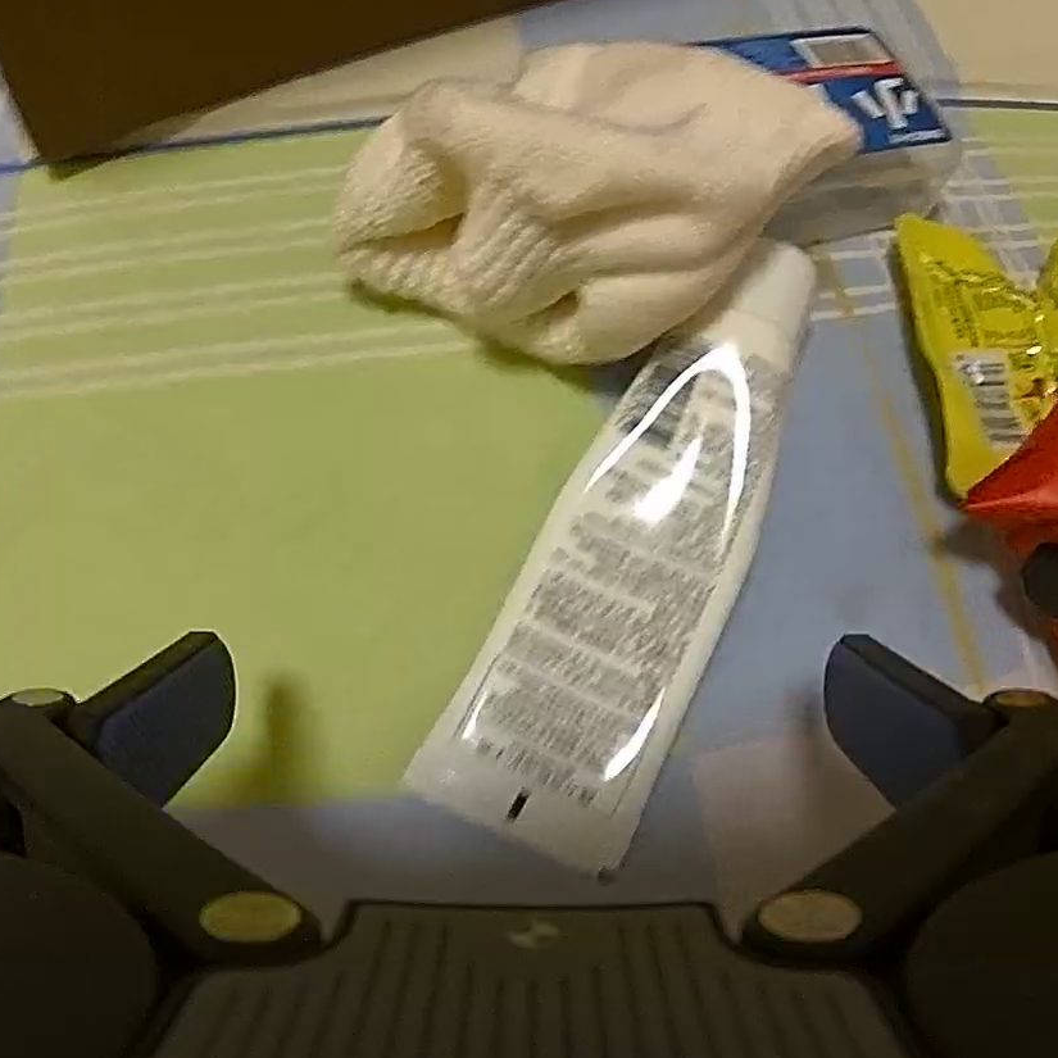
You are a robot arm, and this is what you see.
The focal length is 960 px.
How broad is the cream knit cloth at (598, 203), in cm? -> 7.8 cm
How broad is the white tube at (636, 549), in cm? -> 4.2 cm
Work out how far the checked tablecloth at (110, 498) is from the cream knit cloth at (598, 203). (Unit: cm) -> 12.2 cm
